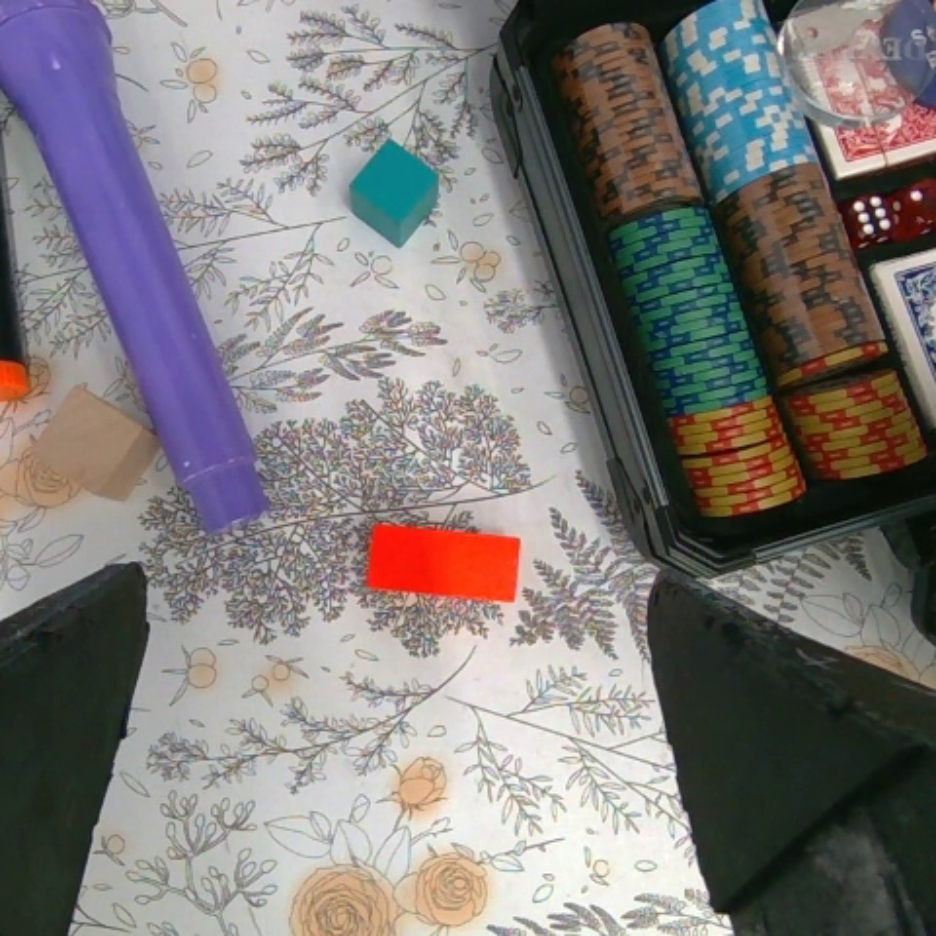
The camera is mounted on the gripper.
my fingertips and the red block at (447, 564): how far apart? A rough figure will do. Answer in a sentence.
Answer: The gap between the jaw tips and the red block at (447, 564) is about 161 millimeters.
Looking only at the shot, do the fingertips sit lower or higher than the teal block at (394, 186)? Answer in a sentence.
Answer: The fingertips are lower in the shot.
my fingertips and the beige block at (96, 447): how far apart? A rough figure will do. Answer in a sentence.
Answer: The gap between the jaw tips and the beige block at (96, 447) is about 187 millimeters.
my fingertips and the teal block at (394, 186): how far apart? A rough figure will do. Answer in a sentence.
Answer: The gap between the jaw tips and the teal block at (394, 186) is about 211 millimeters.
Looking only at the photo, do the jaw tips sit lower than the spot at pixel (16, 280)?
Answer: Yes.
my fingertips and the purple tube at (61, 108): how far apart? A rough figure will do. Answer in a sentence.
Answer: The gap between the jaw tips and the purple tube at (61, 108) is about 251 millimeters.
